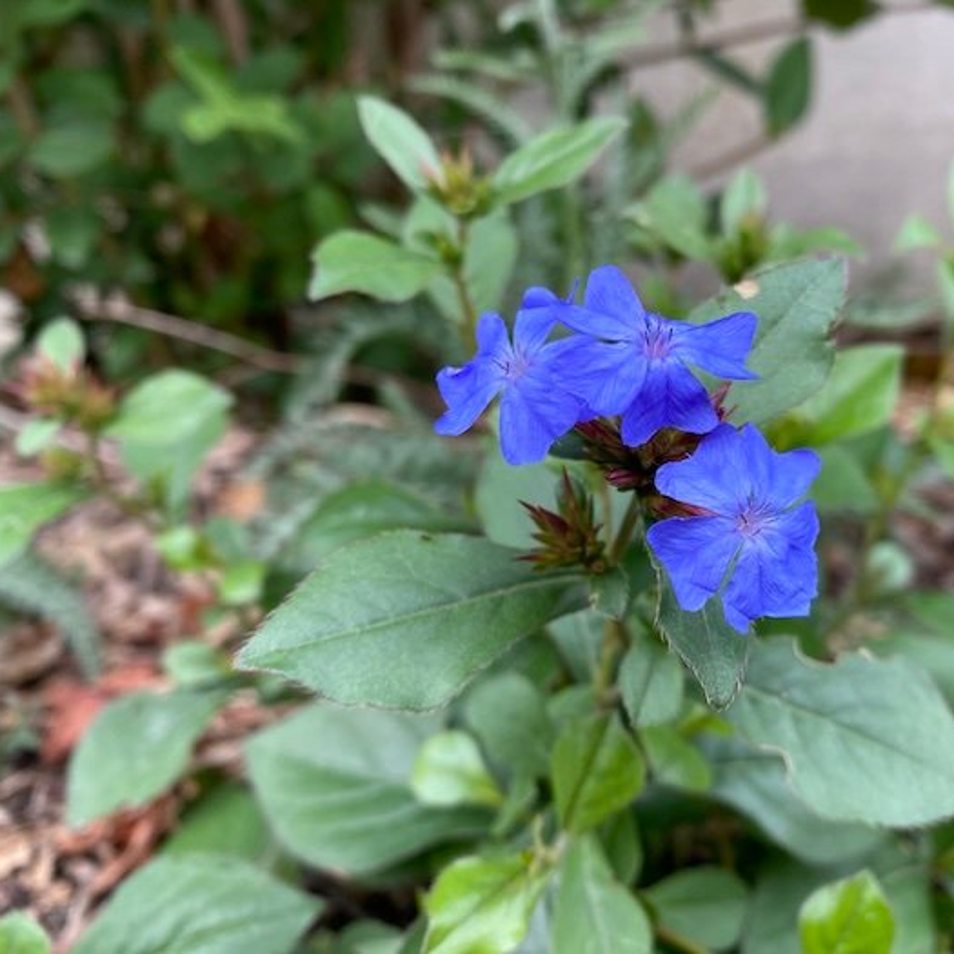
Operator: I'm about to grab the blue flower @ (740,527). How wide is it? [centimeters]
Robot: Approx. 2.0 centimetres
Operator: From this photo, how wide is the leaf with serrated edge @ (406,618)? [centimeters]
Robot: Approx. 1.9 centimetres
Operator: Determine the length of the leaf with serrated edge @ (406,618). [centimeters]
Robot: Approx. 3.8 centimetres
